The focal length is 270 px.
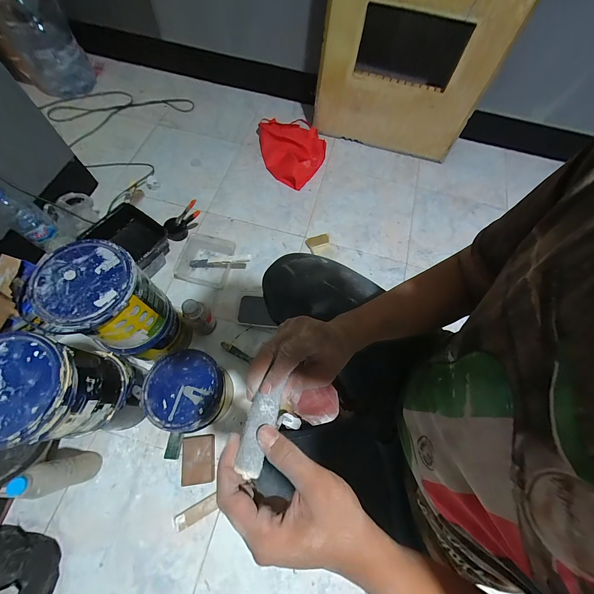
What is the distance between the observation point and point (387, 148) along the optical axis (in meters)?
1.293

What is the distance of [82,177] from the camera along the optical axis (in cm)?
101.4

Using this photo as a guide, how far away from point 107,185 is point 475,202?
1.517 m

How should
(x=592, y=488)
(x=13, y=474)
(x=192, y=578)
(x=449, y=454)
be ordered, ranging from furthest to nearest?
(x=192, y=578) > (x=13, y=474) > (x=449, y=454) > (x=592, y=488)

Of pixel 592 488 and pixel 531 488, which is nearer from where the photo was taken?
pixel 592 488

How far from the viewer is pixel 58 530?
682 mm

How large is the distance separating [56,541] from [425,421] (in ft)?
3.049

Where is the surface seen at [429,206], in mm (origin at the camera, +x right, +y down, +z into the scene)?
(554, -378, 1148)

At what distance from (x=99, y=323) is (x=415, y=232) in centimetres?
104.7

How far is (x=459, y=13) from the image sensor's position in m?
0.876

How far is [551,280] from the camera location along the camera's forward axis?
0.731ft

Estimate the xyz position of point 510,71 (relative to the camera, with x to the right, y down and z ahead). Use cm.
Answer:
(76.5, -80.7, 98.6)

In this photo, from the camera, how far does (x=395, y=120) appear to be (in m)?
1.160

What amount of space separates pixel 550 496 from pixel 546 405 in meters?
0.057

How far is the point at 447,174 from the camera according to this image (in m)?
1.241

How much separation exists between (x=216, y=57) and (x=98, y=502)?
1779 mm

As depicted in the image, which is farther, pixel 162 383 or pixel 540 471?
pixel 162 383

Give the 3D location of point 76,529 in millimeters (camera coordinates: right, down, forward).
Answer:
(-545, 576, 681)

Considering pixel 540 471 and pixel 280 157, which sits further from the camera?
pixel 280 157

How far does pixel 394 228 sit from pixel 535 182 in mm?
712

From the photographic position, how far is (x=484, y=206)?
45.89 inches

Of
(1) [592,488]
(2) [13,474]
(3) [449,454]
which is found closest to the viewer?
(1) [592,488]

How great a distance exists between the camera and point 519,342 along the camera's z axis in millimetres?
234
